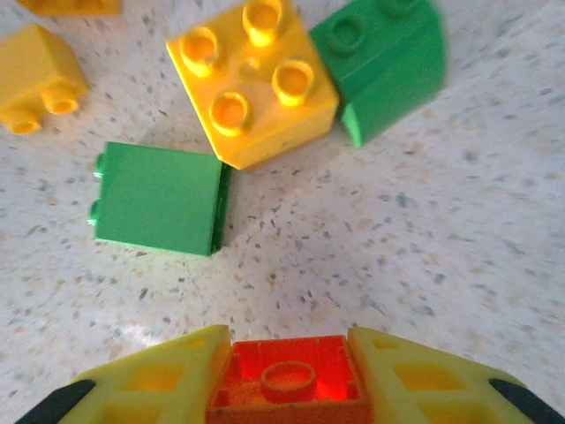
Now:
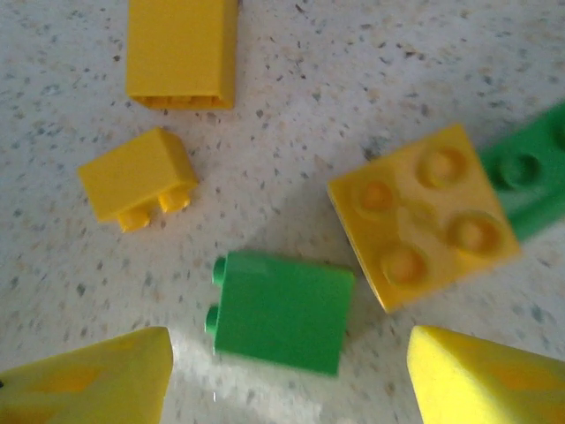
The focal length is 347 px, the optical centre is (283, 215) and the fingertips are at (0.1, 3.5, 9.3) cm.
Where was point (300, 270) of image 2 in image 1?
[170, 155]
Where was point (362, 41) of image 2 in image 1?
out of view
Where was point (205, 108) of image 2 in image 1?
[91, 13]
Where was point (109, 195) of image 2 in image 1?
out of view
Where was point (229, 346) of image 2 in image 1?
[108, 234]
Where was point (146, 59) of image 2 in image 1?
out of view
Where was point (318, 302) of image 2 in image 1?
[188, 185]
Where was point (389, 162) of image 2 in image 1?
[219, 20]
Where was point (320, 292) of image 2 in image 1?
[187, 175]
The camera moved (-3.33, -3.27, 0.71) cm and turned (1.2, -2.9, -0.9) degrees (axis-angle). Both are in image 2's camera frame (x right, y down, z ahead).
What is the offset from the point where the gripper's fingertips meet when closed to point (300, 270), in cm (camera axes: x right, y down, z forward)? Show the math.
Match in image 1: (170, 155)
Lens distortion: small
With the camera's turn undone = (170, 155) rotated by (-1.2, 2.9, 0.9) degrees = (190, 162)
Disparity in x = 190 − 300 = -110 px
Pixels from centre = 190 − 283 = -93 px
Depth = (focal length × move right − pixels from centre × move ahead) / disparity = (347 × (-3.33) − (-93) × 0.71) / (-110) = (-1155.51 − (-66.03)) / (-110) = -1089.48 / (-110) = 9.9 cm
Right of the camera = (x − centre x) × depth / focal length = (300 − 283) × 9.9 / 347 = 0.5 cm
Down from the camera = (y − centre y) × depth / focal length = (270 − 215) × 9.9 / 347 = 1.6 cm
From the fingertips = (right, down, depth) − fingertips = (0.5, 1.6, 9.9) − (0.1, 3.5, 9.3) = (0.4, -1.9, 0.6) cm
Would closing now pinch that exact spot? maybe
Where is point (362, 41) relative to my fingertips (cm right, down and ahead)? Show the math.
Match in image 1: out of view, so can't triangulate
Depth by eye ≈ 11.3 cm
Right of the camera = (x − centre x) × depth / focal length = (362 − 283) × 11.3 / 347 = 2.6 cm
Down from the camera = (y − centre y) × depth / focal length = (41 − 215) × 11.3 / 347 = -5.7 cm
From the fingertips = (right, down, depth) − fingertips = (2.6, -5.7, 11.3) − (0.1, 3.5, 9.3) = (2.5, -9.2, 2.0) cm
Would closing now pinch that exact spot? no
